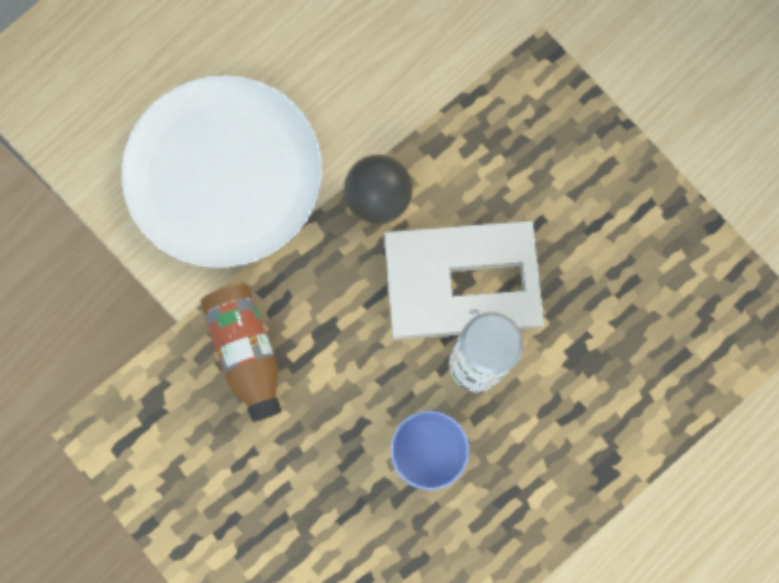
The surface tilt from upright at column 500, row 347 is 90 degrees.
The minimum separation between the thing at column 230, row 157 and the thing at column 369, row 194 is 2.7 cm.
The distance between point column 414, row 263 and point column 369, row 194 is 8.2 cm.
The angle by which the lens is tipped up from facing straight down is 12 degrees.
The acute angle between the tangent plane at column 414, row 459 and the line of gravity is 90 degrees.
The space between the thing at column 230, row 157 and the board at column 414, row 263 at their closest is 7.4 cm.
